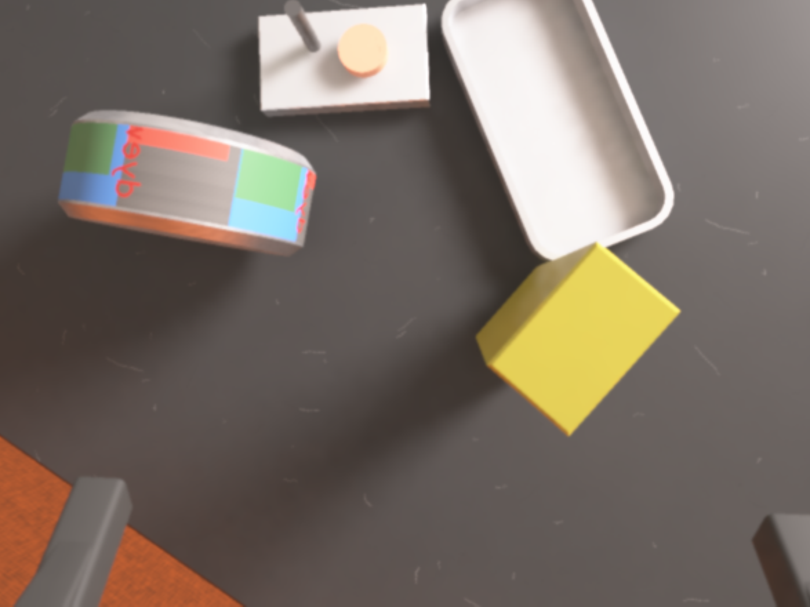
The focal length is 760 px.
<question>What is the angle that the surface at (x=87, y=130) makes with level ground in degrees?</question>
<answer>34</answer>
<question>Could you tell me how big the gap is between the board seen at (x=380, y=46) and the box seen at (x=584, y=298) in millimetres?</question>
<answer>78</answer>
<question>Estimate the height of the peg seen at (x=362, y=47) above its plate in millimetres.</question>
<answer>7</answer>
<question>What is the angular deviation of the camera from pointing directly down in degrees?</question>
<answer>4</answer>
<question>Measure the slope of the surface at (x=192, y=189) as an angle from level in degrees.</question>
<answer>23</answer>
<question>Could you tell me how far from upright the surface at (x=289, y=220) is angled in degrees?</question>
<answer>18</answer>
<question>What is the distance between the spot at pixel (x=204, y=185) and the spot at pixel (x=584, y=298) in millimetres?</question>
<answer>123</answer>
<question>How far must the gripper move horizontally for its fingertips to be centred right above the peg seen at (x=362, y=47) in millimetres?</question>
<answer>136</answer>
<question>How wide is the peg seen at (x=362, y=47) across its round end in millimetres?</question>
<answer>19</answer>
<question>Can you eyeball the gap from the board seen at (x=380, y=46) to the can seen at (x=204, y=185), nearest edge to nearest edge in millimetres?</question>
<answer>21</answer>
